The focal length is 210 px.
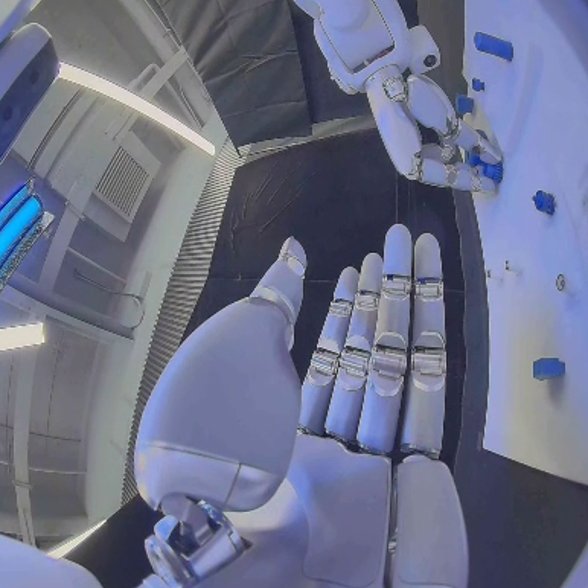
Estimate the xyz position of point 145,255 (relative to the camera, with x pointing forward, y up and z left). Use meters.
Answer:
(1.687, 0.334, 1.446)

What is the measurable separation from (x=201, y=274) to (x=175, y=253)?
45.8 centimetres

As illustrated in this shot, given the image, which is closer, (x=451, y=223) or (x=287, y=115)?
(x=451, y=223)

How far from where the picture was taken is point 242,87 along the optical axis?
39.77 inches

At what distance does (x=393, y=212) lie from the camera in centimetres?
77.2

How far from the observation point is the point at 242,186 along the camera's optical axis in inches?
52.44

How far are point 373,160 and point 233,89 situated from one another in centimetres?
90.4

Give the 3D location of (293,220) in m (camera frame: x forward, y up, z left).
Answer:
(1.021, 0.301, 0.002)

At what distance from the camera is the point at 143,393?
1.18 meters

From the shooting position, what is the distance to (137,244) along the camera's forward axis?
68.20 inches

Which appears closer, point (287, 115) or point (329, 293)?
point (329, 293)

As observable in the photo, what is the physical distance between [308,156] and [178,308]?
1151mm

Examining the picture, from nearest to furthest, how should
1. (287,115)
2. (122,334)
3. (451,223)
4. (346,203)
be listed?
(451,223) < (346,203) < (287,115) < (122,334)

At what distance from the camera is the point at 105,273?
1.50 m

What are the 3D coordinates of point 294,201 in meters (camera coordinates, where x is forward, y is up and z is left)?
(1.056, 0.392, -0.006)

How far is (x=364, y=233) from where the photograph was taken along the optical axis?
31.86 inches

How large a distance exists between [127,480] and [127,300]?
4.221 feet

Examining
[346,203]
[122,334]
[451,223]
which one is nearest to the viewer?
[451,223]

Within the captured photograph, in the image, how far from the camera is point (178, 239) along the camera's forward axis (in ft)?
5.08

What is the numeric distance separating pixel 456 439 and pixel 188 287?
1.53m

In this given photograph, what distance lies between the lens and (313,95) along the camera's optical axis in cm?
106.1

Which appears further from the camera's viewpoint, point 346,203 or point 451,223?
point 346,203

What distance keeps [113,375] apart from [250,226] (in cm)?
158.9
